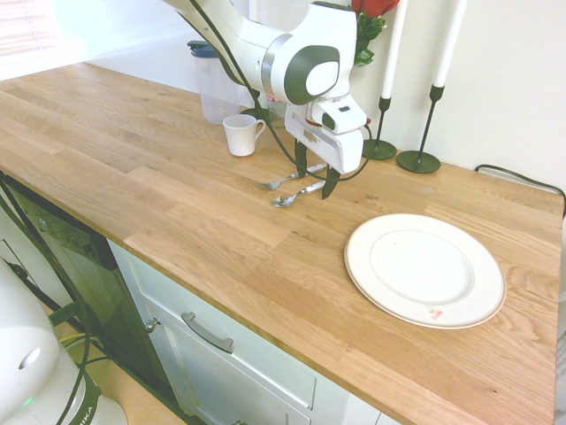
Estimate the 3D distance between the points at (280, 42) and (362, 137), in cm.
20.8
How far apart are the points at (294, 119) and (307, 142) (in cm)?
5.4
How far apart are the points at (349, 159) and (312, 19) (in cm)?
22.3
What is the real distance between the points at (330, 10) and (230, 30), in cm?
14.4
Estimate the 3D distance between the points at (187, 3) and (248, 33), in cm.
19.1
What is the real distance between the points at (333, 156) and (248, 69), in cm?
21.0
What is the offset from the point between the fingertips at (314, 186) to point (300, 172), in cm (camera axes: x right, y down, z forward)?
-3.0, -3.2, 0.9
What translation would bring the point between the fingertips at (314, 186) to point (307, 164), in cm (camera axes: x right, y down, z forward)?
-1.5, -4.9, 0.6
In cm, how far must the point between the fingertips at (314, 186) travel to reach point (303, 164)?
5.3
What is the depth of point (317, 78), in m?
0.491
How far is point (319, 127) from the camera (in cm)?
63.1
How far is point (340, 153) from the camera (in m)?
0.607
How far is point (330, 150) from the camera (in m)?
0.628
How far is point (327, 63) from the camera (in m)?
0.488
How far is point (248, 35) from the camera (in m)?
0.512
